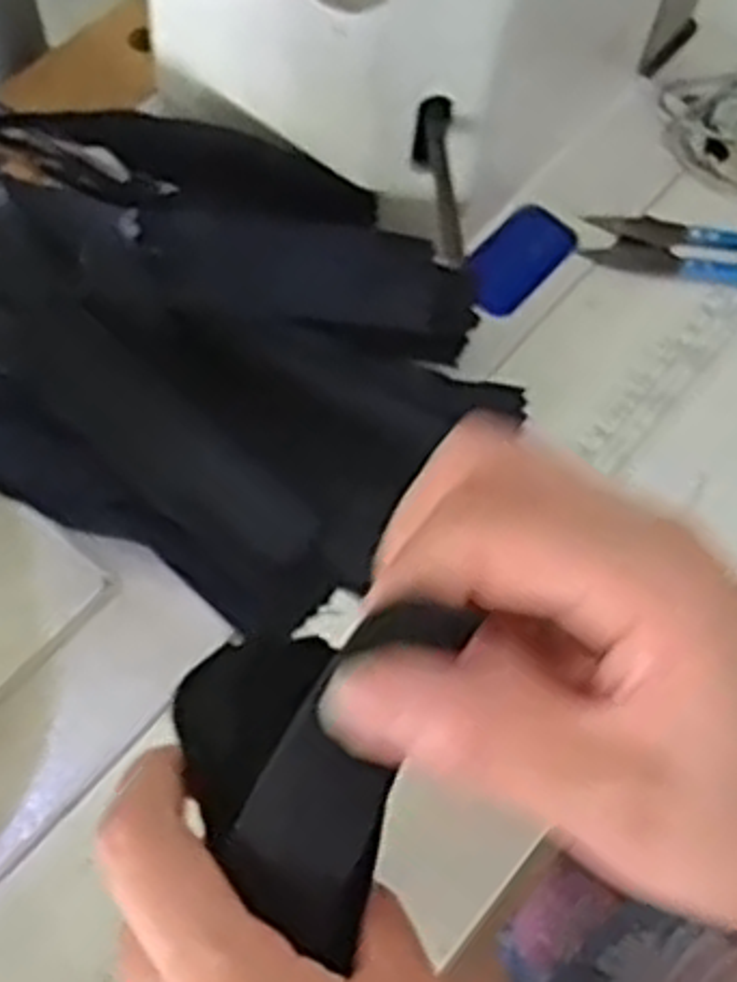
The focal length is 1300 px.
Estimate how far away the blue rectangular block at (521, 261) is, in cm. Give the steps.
Edges: (560, 220), (476, 304)
Physical size ≈ 4.6 cm
Size in the image = √((560 − 476)² + (304 − 220)²) = 119 px
Distance from the camera = focal length × physical size ÷ size in the image = 1300 × 4.6 ÷ 119 = 50.3 cm
